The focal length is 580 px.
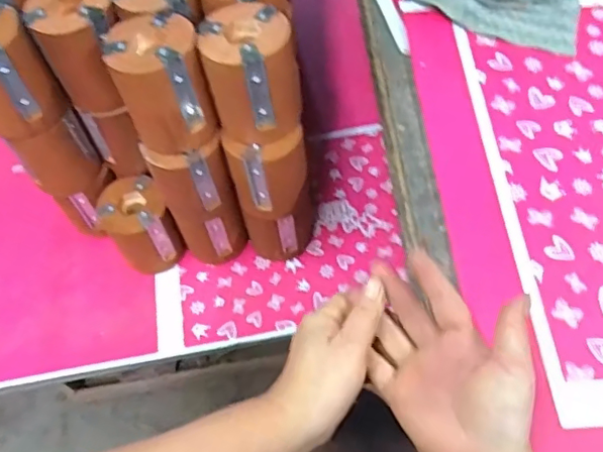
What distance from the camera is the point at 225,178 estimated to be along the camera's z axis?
0.594m

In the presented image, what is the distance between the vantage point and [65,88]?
0.572 meters

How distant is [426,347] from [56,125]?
43.8 centimetres

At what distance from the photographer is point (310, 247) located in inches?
28.27

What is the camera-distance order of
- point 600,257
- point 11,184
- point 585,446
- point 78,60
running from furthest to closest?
point 11,184 > point 78,60 > point 600,257 > point 585,446

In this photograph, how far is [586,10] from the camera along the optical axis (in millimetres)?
573

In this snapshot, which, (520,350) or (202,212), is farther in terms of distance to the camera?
(202,212)

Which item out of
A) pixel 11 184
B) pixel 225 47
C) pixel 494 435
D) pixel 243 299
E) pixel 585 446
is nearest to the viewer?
pixel 494 435

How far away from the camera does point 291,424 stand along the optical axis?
33.3 centimetres

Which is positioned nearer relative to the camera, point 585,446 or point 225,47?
point 585,446

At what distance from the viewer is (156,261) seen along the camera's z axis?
698 millimetres

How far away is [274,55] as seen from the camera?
1.593 feet

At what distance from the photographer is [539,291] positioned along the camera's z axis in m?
0.423

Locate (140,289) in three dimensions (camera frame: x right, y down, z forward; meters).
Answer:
(-0.195, 0.077, 0.702)

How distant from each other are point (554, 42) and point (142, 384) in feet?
2.887

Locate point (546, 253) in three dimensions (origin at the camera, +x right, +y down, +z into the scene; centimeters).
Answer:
(18.6, 2.1, 43.8)

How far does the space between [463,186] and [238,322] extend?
31.8 centimetres

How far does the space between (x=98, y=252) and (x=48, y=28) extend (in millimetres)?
307

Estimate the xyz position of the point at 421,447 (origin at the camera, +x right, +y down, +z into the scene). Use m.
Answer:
(0.073, 0.134, 0.348)

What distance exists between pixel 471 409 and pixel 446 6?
401mm

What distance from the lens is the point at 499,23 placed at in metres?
0.561

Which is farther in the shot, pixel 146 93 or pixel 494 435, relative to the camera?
pixel 146 93

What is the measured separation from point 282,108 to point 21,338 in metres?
0.433
